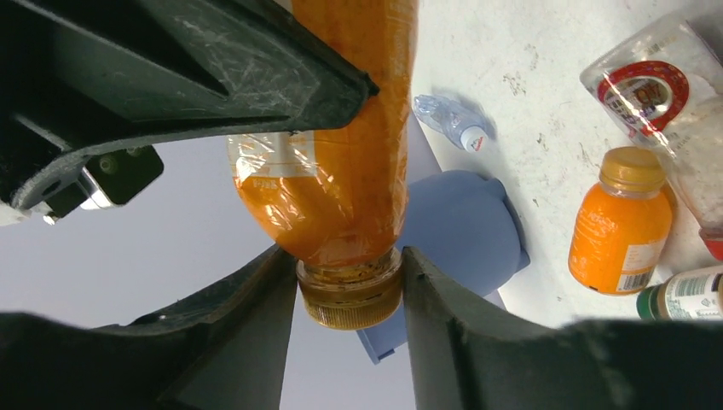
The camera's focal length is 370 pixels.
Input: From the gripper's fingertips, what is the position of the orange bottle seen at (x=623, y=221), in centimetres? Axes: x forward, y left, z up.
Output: (12.4, -20.3, 0.8)
